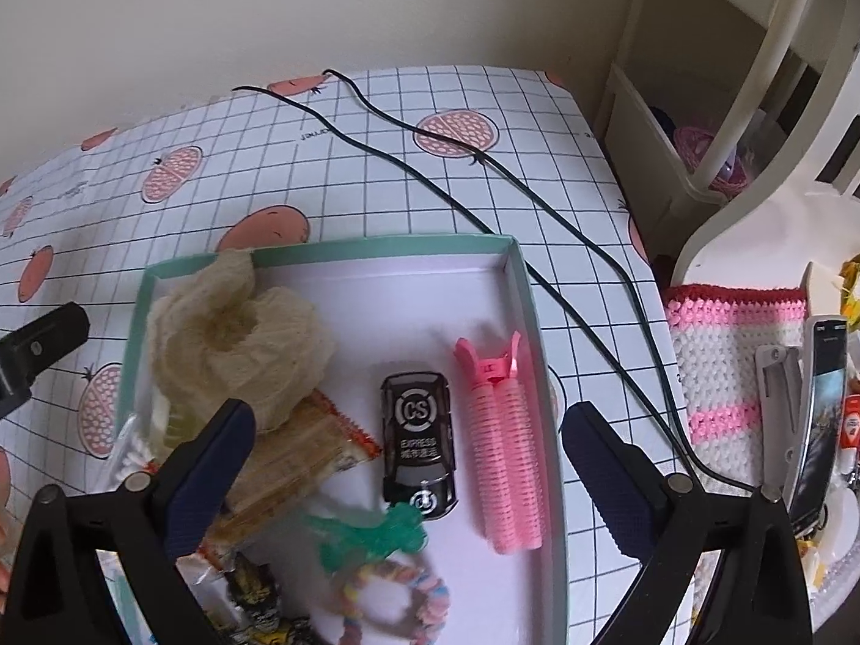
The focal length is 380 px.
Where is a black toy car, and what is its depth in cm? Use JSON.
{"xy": [420, 461], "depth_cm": 14.9}
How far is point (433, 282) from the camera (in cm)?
21.9
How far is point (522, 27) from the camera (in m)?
0.318
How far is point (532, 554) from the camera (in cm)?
14.8
